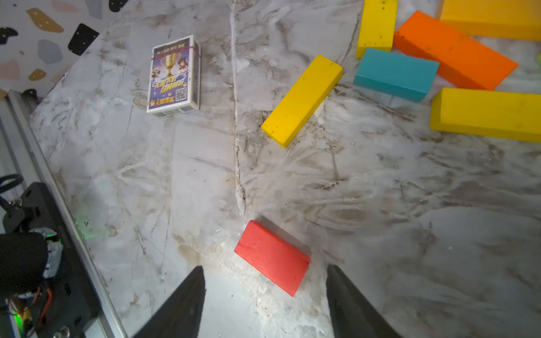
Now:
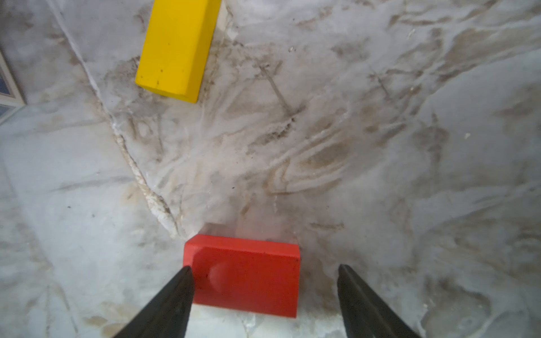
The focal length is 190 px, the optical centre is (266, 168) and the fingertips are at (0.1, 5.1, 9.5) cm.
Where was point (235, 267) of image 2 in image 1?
[269, 249]
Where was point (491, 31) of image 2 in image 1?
[490, 190]
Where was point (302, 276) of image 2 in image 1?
[305, 279]
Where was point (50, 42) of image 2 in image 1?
[225, 85]
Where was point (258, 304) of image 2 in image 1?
[274, 276]
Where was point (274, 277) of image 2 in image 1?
[290, 265]
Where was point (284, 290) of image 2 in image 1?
[292, 277]
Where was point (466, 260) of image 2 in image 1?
[421, 331]
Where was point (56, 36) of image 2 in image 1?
[229, 83]
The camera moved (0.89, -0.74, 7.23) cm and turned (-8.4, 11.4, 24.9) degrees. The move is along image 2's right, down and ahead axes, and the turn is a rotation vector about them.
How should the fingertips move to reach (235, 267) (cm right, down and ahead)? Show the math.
Match in image 1: (269, 249)
Lens distortion: small
Without the rotation = (269, 249) rotated by (8.4, -11.4, -24.9) degrees = (259, 218)
Shift in y = 218 − 267 = -49 px
Pixels from centre = 218 − 168 = 50 px
Depth = (focal length × move down − pixels from centre × move ahead) ÷ shift = (190 × (-0.74) − 50 × 7.23) ÷ (-49) = (-140.6 − 361.5) ÷ (-49) = -502.1 ÷ (-49) = 10.2 cm
Right of the camera ≈ -1.7 cm
Down from the camera ≈ 5.0 cm
Offset = (right, down, depth) − fingertips = (-1.7, 5.0, 10.2) − (0.1, 5.1, 9.5) = (-1.8, -0.1, 0.7) cm
Would closing now pinch that exact spot? maybe
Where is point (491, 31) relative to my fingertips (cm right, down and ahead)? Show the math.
Match in image 1: (490, 190)
Lens distortion: small
Without the rotation = (490, 190) rotated by (8.4, -11.4, -24.9) degrees = (406, 87)
Shift in x = 406 − 491 = -85 px
Pixels from centre = 406 − 266 = 140 px
Depth = (focal length × move right − pixels from centre × move ahead) ÷ shift = (190 × 0.89 − 140 × 7.23) ÷ (-85) = (169.1 − 1012.2) ÷ (-85) = -843.1 ÷ (-85) = 9.9 cm
Right of the camera ≈ 11.8 cm
Down from the camera ≈ -6.6 cm
Offset = (right, down, depth) − fingertips = (11.8, -6.6, 9.9) − (0.1, 5.1, 9.5) = (11.7, -11.7, 0.4) cm
Would closing now pinch that exact spot? no
